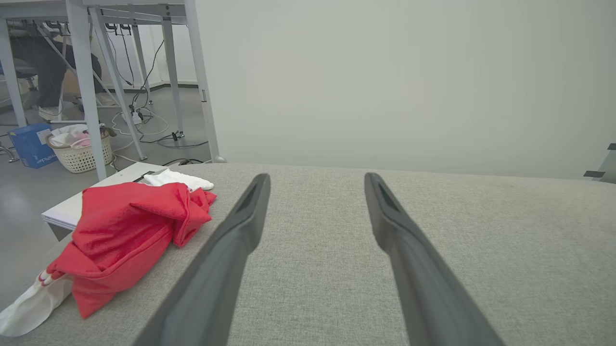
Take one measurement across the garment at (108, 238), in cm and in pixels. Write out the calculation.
True size ≈ 15.0 cm
Edge pixels: (64, 274), (177, 183)
Apparent size = √((177 - 64)² + (274 - 183)²) = 145 px
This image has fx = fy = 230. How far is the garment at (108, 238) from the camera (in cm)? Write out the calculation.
Depth = focal length × true size / apparent size = 230 × 15.0 / 145 = 23.8 cm
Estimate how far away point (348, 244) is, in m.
0.287
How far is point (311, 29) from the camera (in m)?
0.556
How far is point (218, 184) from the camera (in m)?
0.406
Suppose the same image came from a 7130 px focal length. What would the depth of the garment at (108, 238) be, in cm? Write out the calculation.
Depth = focal length × true size / apparent size = 7130 × 15.0 / 145 = 737.6 cm
